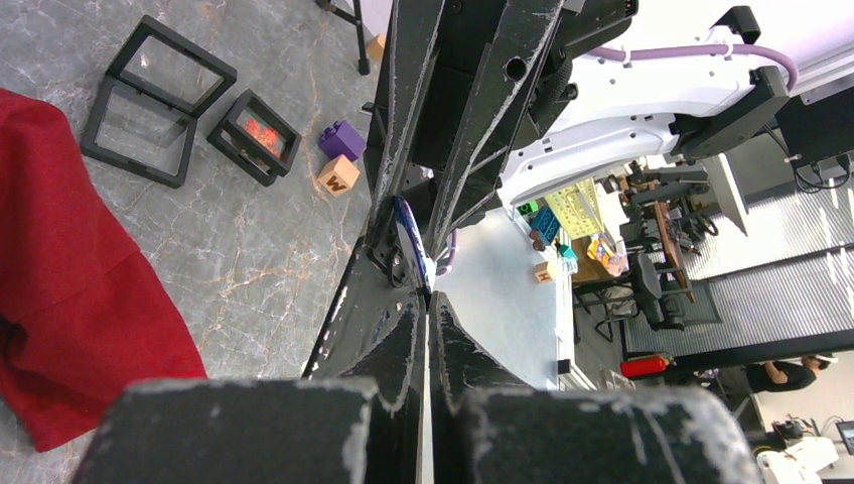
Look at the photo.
In terms of the image's left and right, which way does the purple block at <342, 141> go to reach the red cloth at <93, 328>? Return JSON. Answer: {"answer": "left"}
Destination is the red cloth at <93, 328>. Moving the purple block at <342, 141> there: closer to the camera or farther from the camera? Return JSON. Answer: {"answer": "closer"}
Suppose the fingers open to 2 cm. Is the purple block at <342, 141> too wide to slip between them? Return JSON. Answer: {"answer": true}
in the photo, does the red cloth at <93, 328> have to go down or up to get to the purple block at <342, 141>? Return JSON. Answer: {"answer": "up"}
